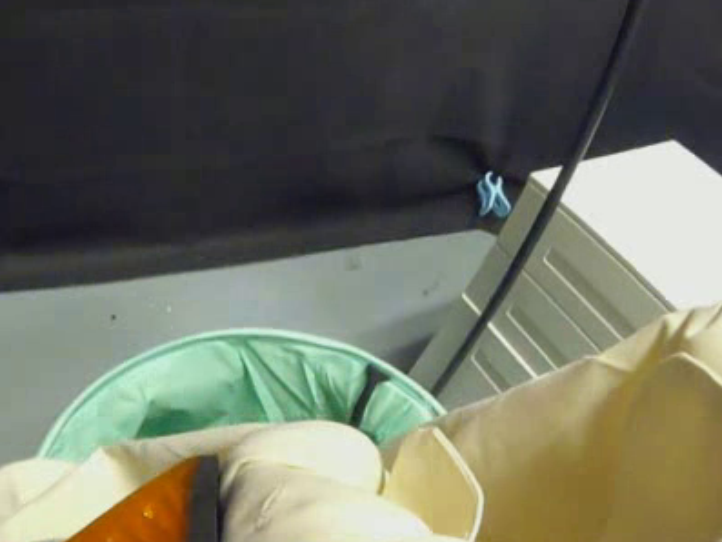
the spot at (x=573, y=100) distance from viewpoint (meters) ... 1.13
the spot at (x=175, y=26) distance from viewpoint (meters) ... 0.75
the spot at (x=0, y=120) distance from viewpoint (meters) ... 0.71
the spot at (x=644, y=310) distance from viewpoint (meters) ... 0.59
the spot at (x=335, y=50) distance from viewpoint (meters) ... 0.90
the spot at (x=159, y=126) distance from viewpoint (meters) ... 0.87
